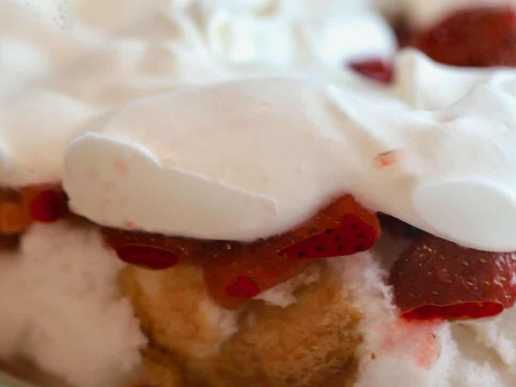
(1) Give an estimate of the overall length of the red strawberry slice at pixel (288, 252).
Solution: 3.5 cm
